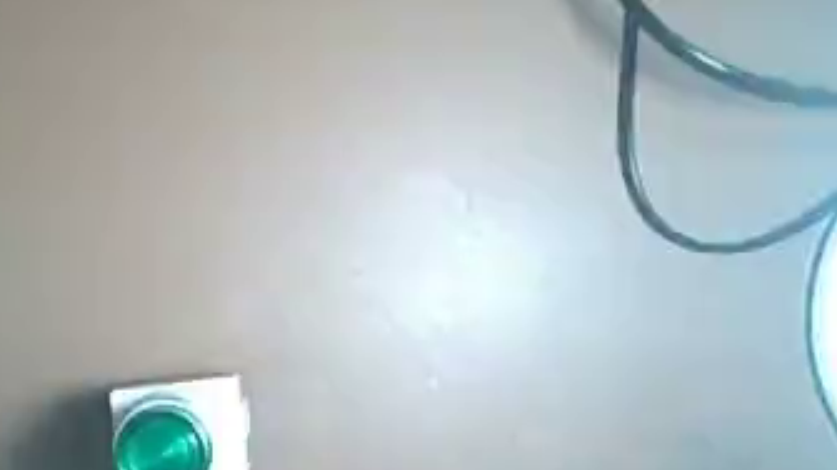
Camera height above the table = 31.9 cm
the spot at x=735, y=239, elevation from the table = 0.0 cm
